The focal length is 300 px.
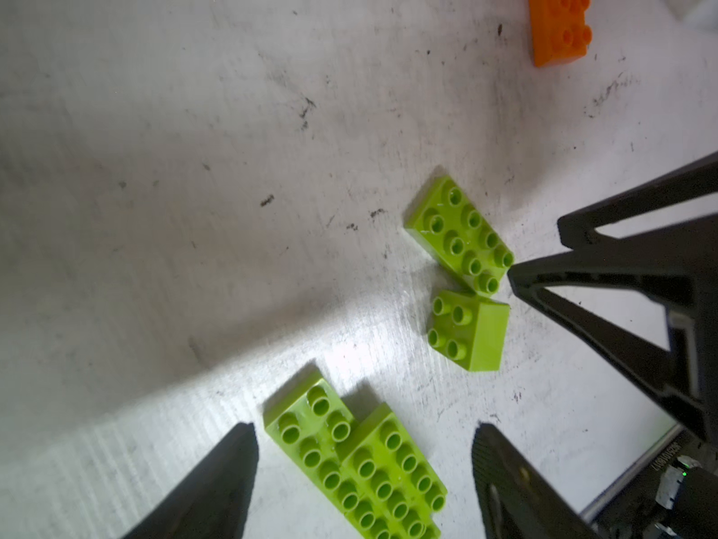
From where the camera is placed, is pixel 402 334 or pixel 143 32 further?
pixel 402 334

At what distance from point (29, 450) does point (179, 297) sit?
0.068 metres

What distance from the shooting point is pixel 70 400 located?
0.359 feet

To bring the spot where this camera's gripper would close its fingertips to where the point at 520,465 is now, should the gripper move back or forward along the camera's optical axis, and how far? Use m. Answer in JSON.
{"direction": "back", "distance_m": 0.022}

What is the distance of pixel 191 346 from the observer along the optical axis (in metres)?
0.122

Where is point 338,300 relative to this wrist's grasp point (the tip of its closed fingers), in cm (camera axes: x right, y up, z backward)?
(-1.2, 3.7, -4.7)

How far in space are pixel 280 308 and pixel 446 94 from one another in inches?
5.00

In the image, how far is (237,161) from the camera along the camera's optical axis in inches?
4.70

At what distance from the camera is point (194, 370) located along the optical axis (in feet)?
0.405

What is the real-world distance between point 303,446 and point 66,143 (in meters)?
0.138

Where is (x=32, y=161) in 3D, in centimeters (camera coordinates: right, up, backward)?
(-10.4, 3.2, -9.8)

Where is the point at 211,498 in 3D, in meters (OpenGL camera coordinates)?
(-0.034, -0.049, -0.069)

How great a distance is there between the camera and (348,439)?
0.142 m

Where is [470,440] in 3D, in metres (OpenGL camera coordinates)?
(0.070, -0.100, -0.186)

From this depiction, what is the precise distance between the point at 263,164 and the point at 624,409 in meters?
0.334

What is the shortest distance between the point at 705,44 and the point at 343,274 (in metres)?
0.337

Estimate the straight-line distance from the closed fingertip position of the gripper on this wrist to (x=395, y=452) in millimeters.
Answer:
62

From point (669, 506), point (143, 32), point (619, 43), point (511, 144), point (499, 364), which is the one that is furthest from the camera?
point (669, 506)

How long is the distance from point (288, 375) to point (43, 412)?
84 millimetres

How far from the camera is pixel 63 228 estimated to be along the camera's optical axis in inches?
4.04

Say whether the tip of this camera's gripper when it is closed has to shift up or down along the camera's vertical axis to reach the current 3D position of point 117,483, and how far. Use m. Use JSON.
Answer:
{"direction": "down", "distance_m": 0.027}

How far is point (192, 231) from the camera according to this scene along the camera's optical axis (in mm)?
117

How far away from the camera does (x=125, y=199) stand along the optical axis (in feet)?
0.354

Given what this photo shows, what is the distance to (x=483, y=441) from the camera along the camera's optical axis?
0.281ft

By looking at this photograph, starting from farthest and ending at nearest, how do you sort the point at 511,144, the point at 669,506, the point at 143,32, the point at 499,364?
the point at 669,506 → the point at 511,144 → the point at 499,364 → the point at 143,32

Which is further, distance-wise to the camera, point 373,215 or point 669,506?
point 669,506

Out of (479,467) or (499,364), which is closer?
(479,467)
